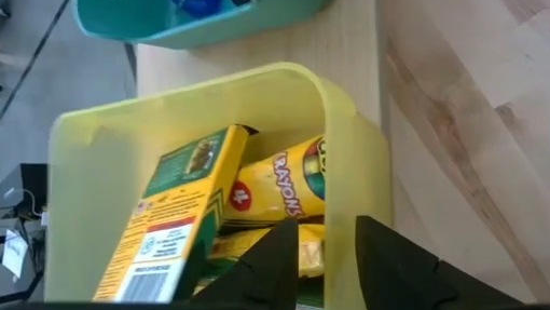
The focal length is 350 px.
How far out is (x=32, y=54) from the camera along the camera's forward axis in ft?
9.103

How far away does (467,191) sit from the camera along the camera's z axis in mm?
254

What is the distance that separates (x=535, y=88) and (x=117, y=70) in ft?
6.856

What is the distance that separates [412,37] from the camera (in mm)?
288

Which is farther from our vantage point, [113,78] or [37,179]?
[37,179]

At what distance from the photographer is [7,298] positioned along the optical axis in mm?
2556

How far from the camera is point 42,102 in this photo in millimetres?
2563

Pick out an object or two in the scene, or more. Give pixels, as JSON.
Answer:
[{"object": "yellow bin", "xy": [196, 89]}]

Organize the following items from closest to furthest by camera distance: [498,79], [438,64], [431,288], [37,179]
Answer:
[431,288], [498,79], [438,64], [37,179]

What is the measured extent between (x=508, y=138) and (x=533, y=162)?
0.90 inches

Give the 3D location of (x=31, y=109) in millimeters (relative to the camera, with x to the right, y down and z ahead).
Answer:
(-1786, -331, 2677)

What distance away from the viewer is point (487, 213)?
24.4 cm

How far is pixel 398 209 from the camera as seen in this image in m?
0.286

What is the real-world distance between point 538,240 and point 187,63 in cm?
26.8

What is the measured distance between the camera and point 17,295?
243.5 centimetres

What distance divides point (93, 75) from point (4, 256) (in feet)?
5.008

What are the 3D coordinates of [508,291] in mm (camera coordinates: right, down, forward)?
(166, 97, 233)

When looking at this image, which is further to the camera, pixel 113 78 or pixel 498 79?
pixel 113 78
